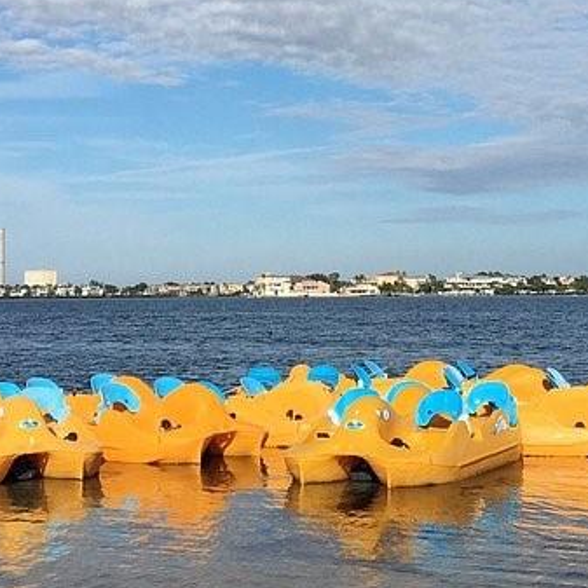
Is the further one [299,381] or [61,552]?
[299,381]

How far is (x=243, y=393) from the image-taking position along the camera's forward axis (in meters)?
26.3

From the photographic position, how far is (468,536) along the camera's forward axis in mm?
16135

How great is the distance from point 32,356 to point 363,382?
41.8 metres

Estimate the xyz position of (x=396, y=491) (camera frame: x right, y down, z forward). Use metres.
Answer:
(1.60, 3.01, 19.54)

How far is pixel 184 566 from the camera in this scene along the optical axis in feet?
48.6

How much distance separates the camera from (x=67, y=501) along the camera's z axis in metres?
19.5

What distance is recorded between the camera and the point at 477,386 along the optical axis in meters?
22.7

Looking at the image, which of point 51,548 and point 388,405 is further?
point 388,405

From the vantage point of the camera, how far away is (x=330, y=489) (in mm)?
20146

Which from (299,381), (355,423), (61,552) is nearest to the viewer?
(61,552)

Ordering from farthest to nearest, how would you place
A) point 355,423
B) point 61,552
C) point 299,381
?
1. point 299,381
2. point 355,423
3. point 61,552

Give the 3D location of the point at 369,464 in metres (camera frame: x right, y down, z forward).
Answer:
(1.18, 2.62, 19.62)

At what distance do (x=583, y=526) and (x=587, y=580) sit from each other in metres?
3.28

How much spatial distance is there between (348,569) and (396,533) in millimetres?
2173

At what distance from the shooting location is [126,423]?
22.9 m

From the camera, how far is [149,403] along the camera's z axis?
23072 mm

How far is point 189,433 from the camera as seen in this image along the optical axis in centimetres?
2264

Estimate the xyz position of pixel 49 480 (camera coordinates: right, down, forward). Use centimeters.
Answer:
(-396, 301, 2127)

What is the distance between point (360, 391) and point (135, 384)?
15.6 ft

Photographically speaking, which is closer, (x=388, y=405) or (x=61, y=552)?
(x=61, y=552)

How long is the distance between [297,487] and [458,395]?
3052mm

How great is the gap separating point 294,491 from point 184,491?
5.83 ft
